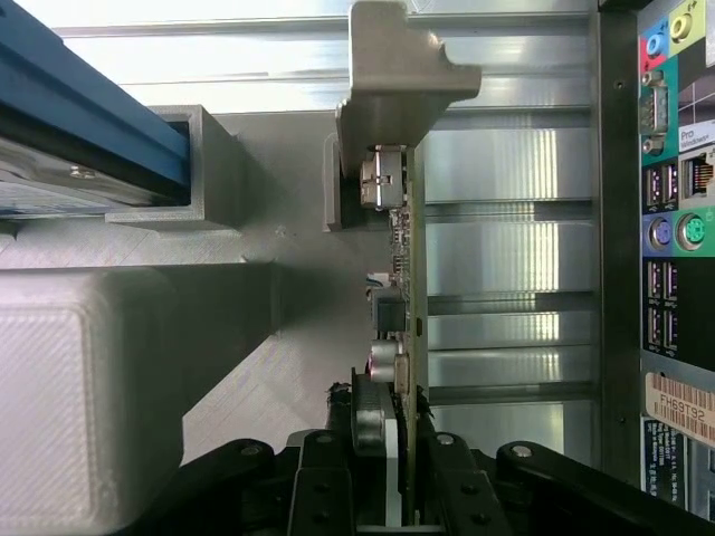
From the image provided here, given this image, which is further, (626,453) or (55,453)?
(626,453)

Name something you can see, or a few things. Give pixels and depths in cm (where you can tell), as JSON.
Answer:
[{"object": "tray", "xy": [268, 369], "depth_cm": 18.6}, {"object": "gpu", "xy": [403, 278]}]

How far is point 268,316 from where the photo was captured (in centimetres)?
17.5

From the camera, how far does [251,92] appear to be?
7.37 inches

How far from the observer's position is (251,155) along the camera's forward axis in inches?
7.21

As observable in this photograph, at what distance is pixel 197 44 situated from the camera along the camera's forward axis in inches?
7.35

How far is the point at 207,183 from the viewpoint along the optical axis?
14.7 centimetres

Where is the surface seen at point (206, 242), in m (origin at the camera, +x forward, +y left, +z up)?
(0.183, 0.063, 0.013)

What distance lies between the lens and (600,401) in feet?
0.58

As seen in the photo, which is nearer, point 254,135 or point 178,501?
point 178,501

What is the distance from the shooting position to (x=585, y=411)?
19.0 cm

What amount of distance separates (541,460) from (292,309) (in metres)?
0.11

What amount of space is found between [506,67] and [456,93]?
146 millimetres

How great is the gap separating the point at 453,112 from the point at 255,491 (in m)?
0.16

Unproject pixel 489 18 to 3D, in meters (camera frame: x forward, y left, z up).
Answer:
(0.185, -0.057, 0.108)

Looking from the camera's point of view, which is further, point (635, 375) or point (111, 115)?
point (635, 375)

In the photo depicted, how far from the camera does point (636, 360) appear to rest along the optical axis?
0.17m

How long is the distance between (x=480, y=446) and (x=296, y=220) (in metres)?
0.13
